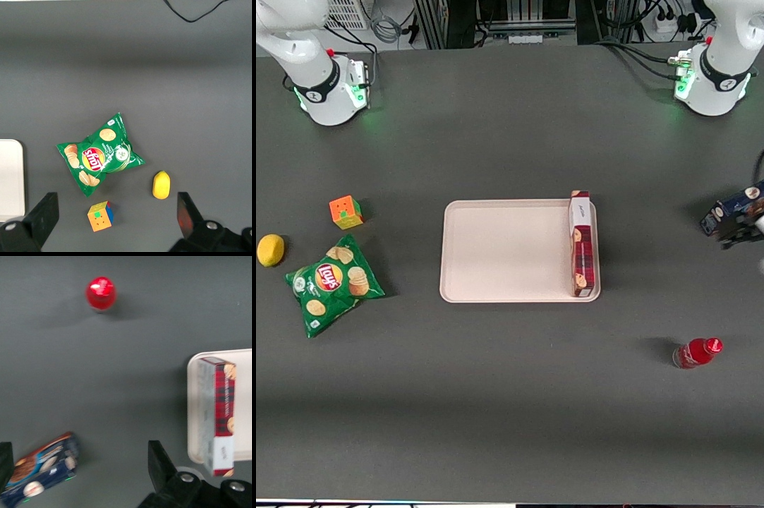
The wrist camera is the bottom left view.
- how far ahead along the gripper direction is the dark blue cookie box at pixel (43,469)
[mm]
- Approximately 280mm.
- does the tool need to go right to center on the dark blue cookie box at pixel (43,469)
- No.
